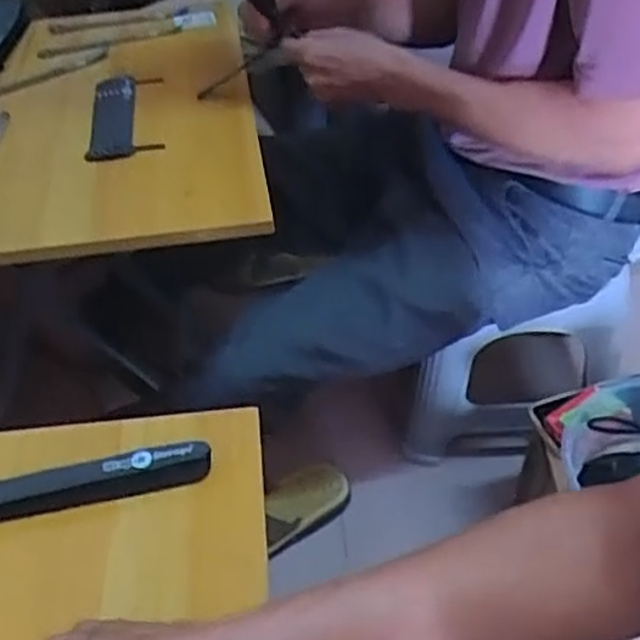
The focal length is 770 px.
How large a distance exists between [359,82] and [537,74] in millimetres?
175

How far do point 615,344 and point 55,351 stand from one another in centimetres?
99.3

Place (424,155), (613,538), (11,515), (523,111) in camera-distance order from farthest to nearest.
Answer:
(424,155)
(523,111)
(11,515)
(613,538)

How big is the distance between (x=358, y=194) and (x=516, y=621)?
2.773 ft

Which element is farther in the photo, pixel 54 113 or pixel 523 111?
pixel 54 113

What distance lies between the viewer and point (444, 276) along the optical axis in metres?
0.859

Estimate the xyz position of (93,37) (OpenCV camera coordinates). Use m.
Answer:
(-0.319, -0.398, 1.085)

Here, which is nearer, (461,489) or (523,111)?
(523,111)

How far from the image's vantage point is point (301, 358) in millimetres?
836

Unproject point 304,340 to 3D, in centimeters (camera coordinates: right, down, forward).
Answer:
(-1.7, 2.2, 84.2)

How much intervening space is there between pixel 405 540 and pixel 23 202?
64.0cm

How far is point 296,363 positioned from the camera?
834 millimetres

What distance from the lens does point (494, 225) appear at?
85.1cm

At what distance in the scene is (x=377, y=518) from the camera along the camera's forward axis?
104.0 centimetres

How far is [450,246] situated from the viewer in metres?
0.860

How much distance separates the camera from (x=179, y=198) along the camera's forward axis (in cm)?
73.5

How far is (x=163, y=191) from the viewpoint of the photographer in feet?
2.424

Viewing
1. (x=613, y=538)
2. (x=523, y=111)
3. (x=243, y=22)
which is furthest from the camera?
(x=243, y=22)

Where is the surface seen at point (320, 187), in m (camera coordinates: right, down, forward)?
(0.001, -0.192, 1.126)

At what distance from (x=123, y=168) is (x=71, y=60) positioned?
13.34 inches

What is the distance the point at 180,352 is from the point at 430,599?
92.3 cm

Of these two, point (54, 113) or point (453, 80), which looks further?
point (54, 113)

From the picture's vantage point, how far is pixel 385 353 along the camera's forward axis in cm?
84.5
